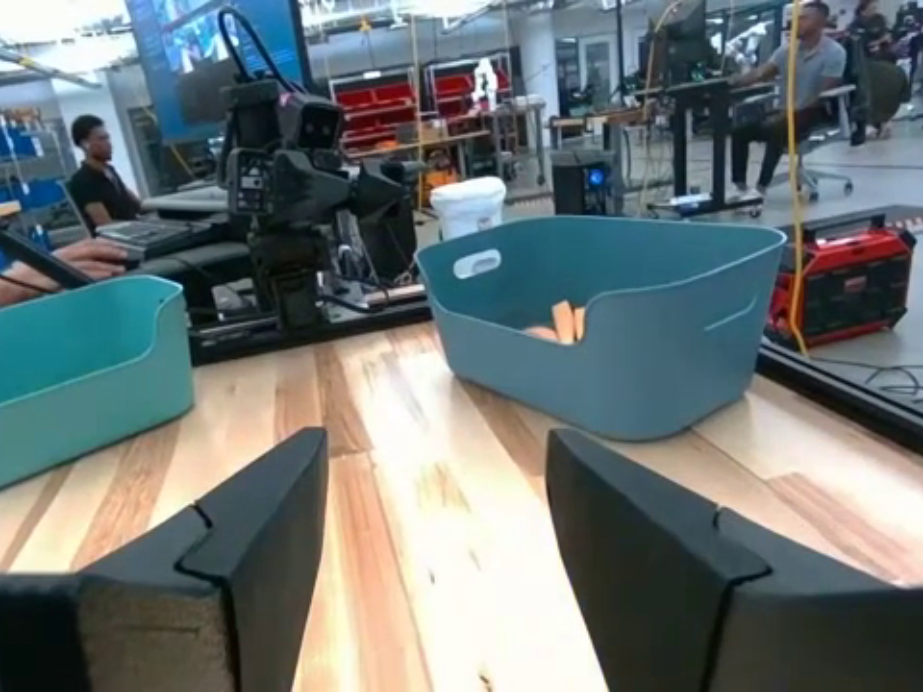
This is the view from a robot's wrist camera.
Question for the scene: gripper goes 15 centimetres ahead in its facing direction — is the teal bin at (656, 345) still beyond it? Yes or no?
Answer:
yes
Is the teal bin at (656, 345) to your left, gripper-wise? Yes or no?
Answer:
no
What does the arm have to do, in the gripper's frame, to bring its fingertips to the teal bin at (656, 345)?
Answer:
right by 17.2 centimetres / down by 8.7 centimetres / forward by 28.7 centimetres
